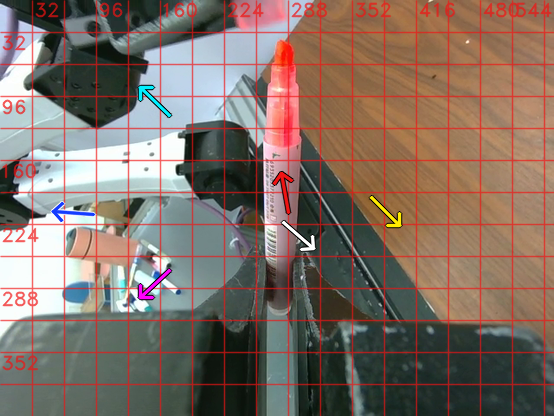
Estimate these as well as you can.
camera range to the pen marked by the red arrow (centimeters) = 10
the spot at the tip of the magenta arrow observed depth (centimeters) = 68
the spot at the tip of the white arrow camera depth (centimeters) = 41
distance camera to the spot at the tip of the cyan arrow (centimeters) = 60
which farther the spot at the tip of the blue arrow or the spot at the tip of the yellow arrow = spot at the tip of the blue arrow
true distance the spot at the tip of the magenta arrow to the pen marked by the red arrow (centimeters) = 67
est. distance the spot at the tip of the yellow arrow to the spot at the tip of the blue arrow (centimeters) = 39
